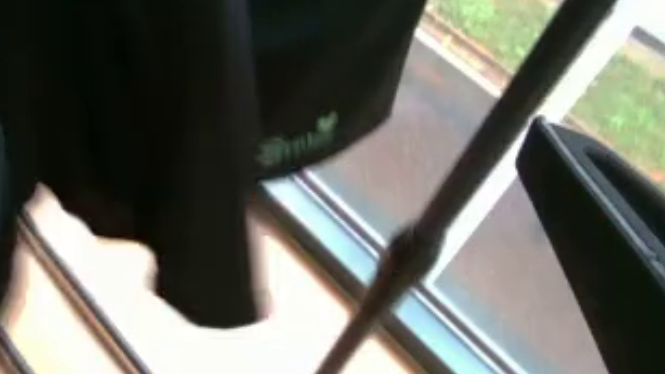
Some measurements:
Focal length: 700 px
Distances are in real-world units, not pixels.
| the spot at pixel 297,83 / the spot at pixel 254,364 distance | 69.2 cm |
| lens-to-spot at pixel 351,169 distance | 146.5 cm |
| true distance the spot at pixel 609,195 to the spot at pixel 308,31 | 49.6 cm |
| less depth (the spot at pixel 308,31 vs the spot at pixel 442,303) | the spot at pixel 308,31 |
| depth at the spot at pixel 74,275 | 117.7 cm |
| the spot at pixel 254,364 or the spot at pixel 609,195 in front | the spot at pixel 609,195 |
